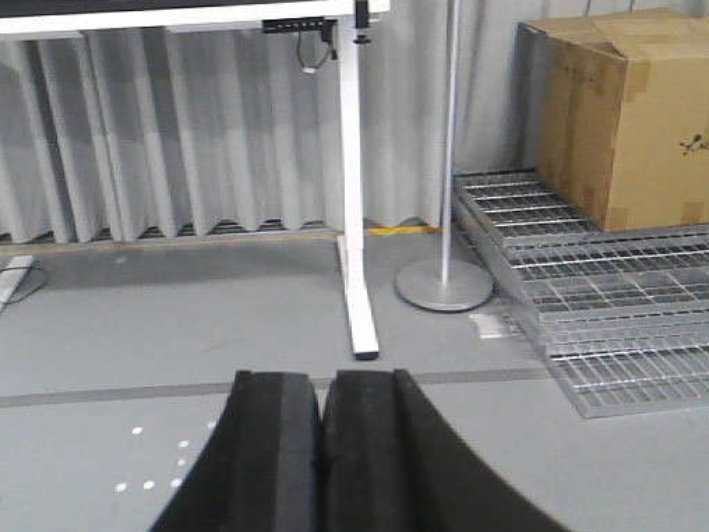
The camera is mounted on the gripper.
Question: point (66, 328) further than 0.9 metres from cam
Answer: yes

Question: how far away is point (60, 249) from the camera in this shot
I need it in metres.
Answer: 2.295 metres

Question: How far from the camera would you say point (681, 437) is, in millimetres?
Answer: 1474 millimetres

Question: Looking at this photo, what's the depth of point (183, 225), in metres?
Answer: 2.357 metres

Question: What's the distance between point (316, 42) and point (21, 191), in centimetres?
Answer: 109.2 centimetres

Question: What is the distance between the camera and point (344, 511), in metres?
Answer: 0.090 metres

